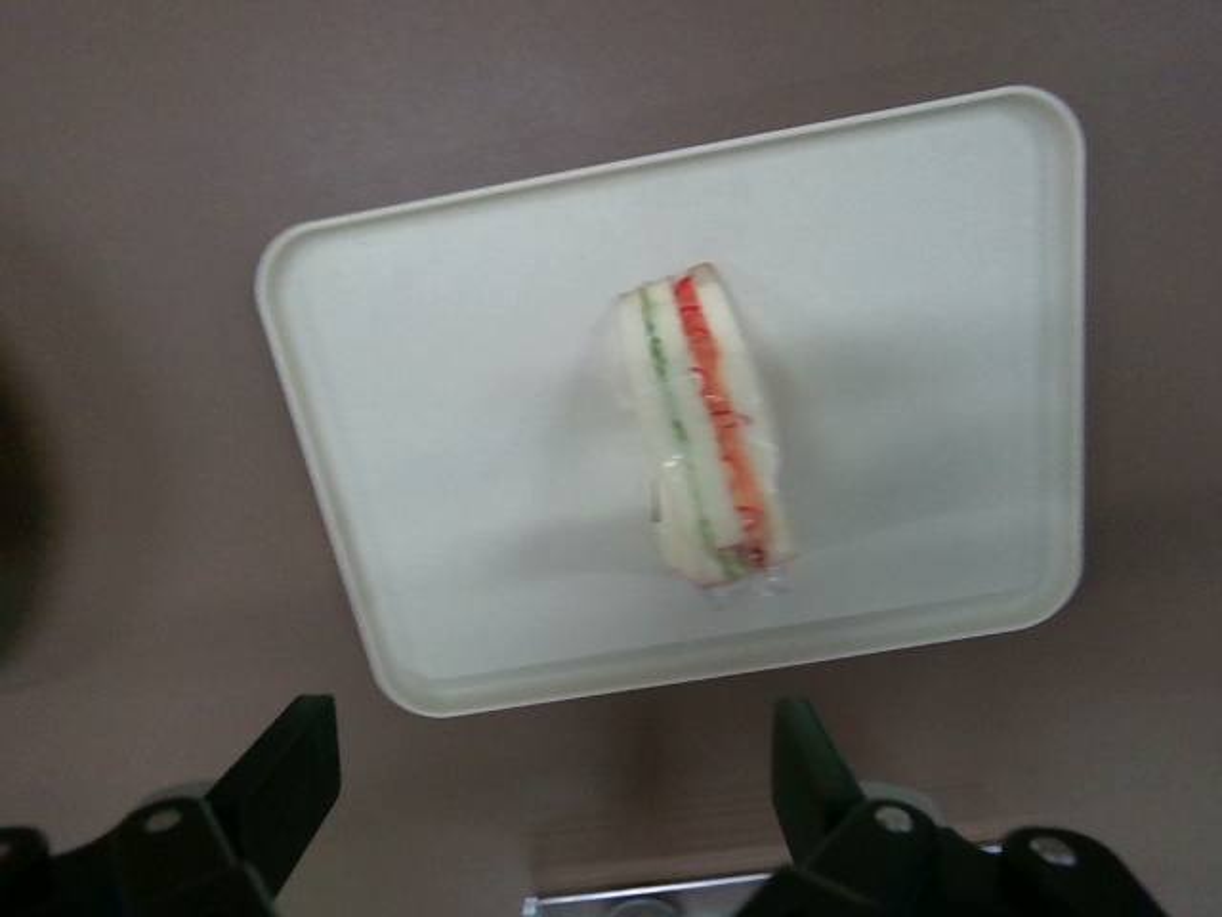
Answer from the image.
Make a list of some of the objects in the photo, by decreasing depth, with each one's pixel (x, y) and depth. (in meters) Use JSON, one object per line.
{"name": "white plastic tray", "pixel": [907, 283], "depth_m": 0.348}
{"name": "wrapped sandwich", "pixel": [699, 400], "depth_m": 0.311}

